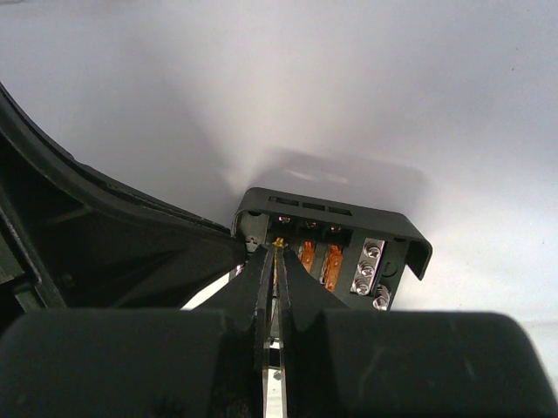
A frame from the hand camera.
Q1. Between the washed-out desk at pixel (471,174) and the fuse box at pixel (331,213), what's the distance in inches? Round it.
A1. Approx. 3 in.

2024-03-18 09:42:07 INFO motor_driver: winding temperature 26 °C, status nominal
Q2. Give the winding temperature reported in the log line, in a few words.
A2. 26 °C

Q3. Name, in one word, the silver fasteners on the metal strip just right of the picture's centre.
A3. Screws

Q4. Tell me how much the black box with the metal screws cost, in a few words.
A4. Can't tell from the photo.

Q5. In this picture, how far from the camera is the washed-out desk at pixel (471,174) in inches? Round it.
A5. Approx. 7 in.

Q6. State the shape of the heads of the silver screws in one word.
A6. Round

